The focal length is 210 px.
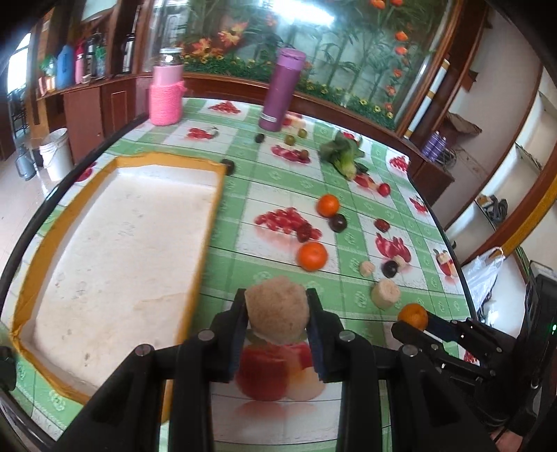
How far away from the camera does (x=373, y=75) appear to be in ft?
3.144

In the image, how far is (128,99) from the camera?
2.964 ft

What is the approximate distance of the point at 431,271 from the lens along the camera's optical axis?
13.04 inches

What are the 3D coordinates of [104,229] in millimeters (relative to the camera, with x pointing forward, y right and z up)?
(200, -209, 12)

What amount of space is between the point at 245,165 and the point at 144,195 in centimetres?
18.0

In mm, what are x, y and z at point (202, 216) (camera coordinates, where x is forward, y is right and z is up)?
(257, -91, 30)

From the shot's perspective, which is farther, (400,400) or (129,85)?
(129,85)

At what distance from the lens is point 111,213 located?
21.6 cm

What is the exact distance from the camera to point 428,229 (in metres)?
0.428

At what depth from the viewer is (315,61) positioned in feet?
3.047

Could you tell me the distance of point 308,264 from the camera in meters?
0.239

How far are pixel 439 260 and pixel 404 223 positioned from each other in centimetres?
11.6

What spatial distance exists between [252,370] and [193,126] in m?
0.479

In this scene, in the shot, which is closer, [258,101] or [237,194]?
[237,194]

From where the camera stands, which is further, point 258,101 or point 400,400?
point 258,101

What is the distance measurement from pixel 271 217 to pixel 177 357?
9.54 inches

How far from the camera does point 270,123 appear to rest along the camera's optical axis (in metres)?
0.470

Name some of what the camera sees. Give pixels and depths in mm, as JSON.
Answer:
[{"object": "yellow-rimmed white tray", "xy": [118, 243], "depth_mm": 197}]
